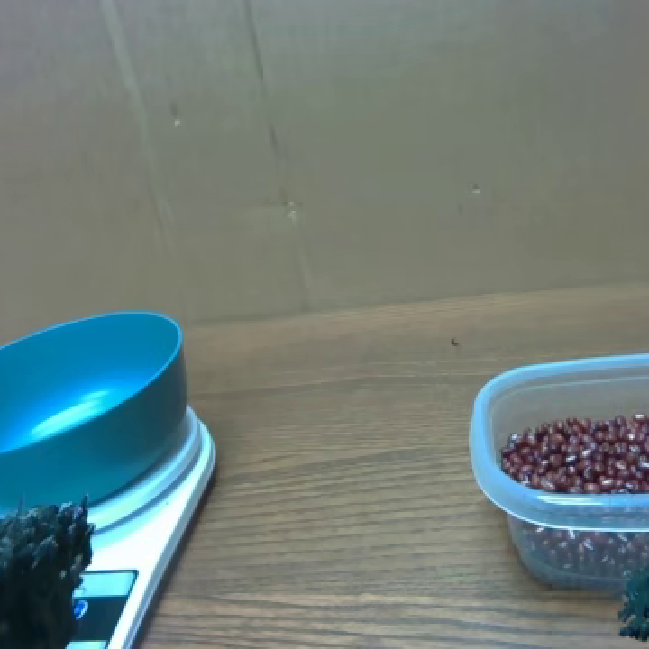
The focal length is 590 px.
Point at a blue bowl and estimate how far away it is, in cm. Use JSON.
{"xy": [87, 381], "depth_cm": 44.1}
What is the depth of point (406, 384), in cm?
48.5
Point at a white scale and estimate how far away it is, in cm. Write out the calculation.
Position in the image: (145, 516)
Endpoints: (89, 509), (175, 550)
Apparent size = sqrt((175 - 89)**2 + (550 - 509)**2) = 95 px
True size ~ 5.7 cm
Depth = focal length * true size / apparent size = 590 * 5.7 / 95 = 35.4 cm
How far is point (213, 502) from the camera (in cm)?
39.0
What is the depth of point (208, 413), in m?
0.50
